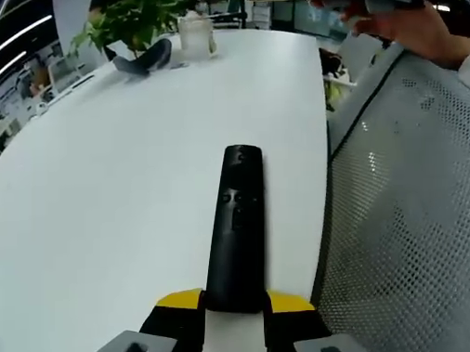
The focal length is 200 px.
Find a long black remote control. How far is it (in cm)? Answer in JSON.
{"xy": [236, 283], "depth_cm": 10.9}
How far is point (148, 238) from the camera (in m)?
0.16
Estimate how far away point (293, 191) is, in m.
0.18
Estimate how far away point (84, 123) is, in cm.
30.3
